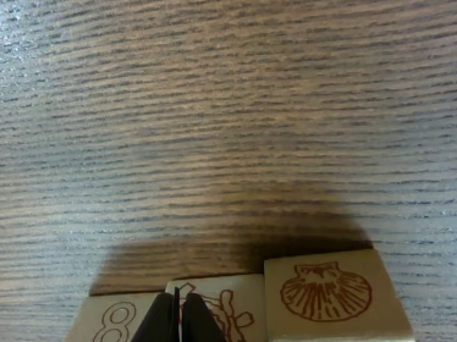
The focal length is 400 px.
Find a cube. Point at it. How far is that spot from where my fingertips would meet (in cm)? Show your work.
Where the fingertips would meet: at (178, 311), depth ≈ 9.5 cm
Cube: at (339, 327), depth ≈ 8.6 cm
Forward = object depth − fingertip depth = 8.6 − 9.5 = -0.9 cm
Right of the fingertips ≈ 3.5 cm
Down from the fingertips ≈ 0.1 cm
Straight-line distance = √(forward² + right² + down²) = √((-0.9)² + 3.5² + 0.1²) = 3.6 cm
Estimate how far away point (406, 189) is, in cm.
9.7
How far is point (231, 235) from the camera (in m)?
0.111
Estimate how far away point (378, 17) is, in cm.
8.1
